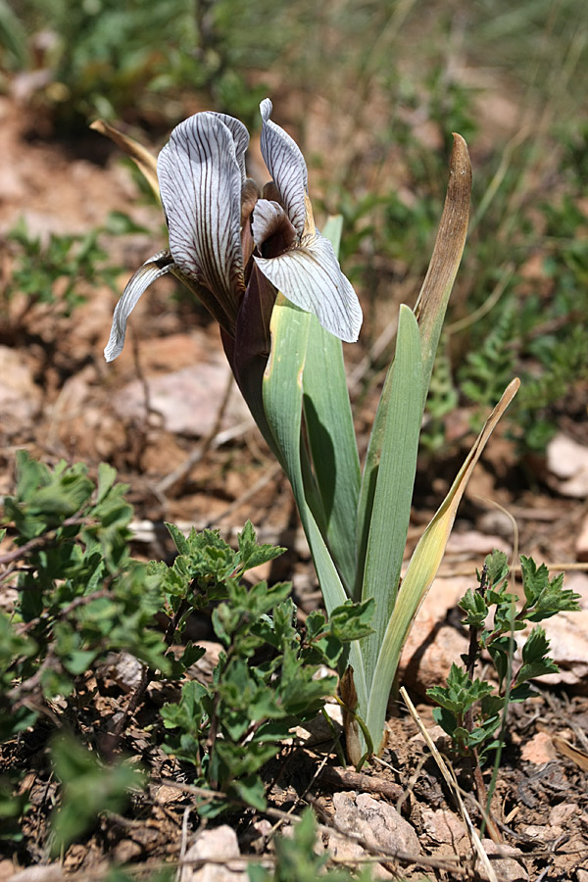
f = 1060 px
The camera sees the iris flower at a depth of 29.4 cm.
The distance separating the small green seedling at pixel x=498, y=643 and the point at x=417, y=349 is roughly 8.6 cm.
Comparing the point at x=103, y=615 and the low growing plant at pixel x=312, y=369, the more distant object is the low growing plant at pixel x=312, y=369.
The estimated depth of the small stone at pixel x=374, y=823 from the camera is 28.5 cm.
